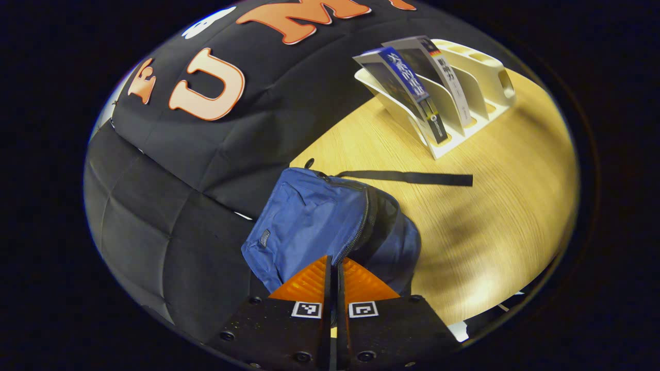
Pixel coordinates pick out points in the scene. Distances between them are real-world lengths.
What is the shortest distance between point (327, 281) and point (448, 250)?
20.6 cm

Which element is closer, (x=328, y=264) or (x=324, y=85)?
(x=328, y=264)

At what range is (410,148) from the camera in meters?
0.347

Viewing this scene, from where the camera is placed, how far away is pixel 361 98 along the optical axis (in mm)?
567

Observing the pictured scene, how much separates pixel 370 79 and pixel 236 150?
632 mm

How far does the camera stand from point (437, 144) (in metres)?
0.277

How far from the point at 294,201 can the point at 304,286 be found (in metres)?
0.264

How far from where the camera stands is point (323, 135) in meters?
0.715

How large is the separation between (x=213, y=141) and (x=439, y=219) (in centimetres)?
83.2

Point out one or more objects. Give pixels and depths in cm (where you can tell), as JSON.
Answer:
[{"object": "blue book", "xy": [412, 88], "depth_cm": 18.7}, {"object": "white bookshelf", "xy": [484, 72]}, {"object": "black strap", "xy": [407, 178], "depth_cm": 30.8}, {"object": "pale book", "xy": [448, 72]}, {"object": "wooden table", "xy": [505, 216]}, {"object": "blue schoolbag", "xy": [309, 216]}]

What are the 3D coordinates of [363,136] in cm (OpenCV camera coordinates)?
(11.5, -20.4, 50.8)

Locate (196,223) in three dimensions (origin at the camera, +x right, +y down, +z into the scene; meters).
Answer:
(-0.621, 0.177, 0.582)

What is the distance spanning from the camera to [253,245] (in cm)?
36.1

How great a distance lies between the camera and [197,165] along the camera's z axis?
23.71 inches

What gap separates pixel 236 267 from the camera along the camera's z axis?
1.976ft

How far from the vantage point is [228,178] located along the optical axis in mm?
721

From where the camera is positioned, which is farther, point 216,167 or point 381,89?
point 216,167

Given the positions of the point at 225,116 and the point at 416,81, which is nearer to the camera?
the point at 416,81
